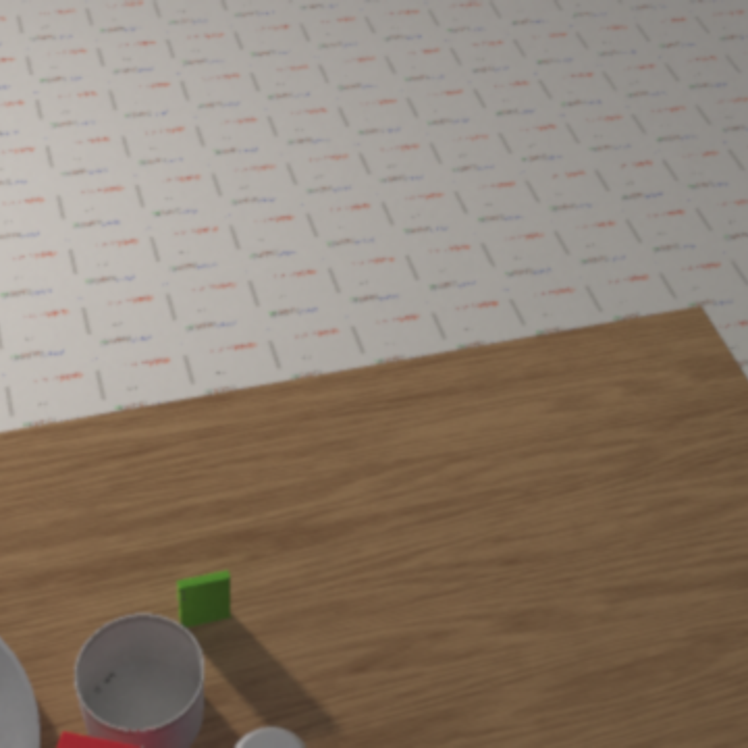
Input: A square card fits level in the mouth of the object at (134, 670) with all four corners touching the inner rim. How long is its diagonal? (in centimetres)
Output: 9.2 cm
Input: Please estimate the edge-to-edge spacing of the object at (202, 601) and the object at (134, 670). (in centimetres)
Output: 3.1 cm
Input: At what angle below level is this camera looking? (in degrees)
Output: 49°
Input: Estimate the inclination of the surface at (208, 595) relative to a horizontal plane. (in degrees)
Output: 90°
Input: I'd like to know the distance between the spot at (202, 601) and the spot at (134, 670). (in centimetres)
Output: 7.5 cm
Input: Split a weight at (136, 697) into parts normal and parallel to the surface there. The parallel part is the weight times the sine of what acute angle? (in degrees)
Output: 0°
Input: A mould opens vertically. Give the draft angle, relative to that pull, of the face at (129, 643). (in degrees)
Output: 2°
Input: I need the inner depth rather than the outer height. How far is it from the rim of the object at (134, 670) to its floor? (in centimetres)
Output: 6.5 cm
